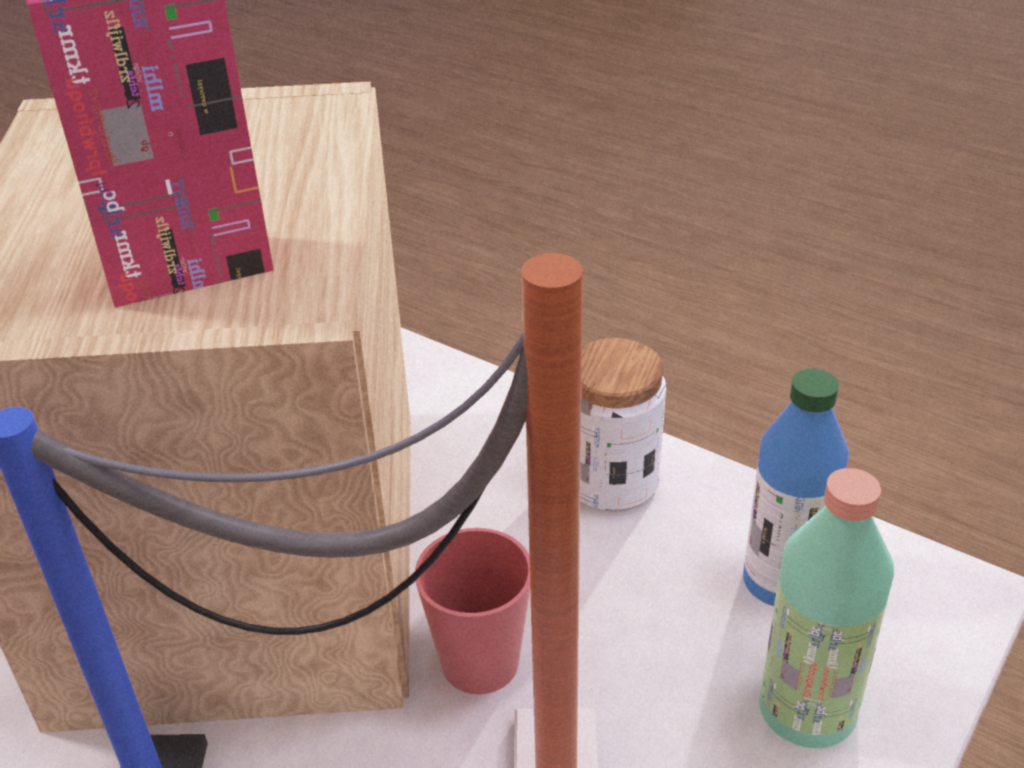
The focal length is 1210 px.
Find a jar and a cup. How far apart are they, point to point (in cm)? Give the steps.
Jar: at (620, 423), depth: about 90.8 cm
Cup: at (477, 587), depth: about 85.5 cm
Gap in the image plane: about 15.6 cm
Depth gap = 90.8 - 85.5 = 5.3 cm
Distance = sqrt(gap in the image plane^2 + depth gap^2) = sqrt(15.6^2 + 5.3^2) = 16.5 cm
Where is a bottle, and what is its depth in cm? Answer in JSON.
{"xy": [792, 476], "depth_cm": 81.0}
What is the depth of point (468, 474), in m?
0.590
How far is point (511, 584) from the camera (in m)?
0.839
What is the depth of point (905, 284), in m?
2.256
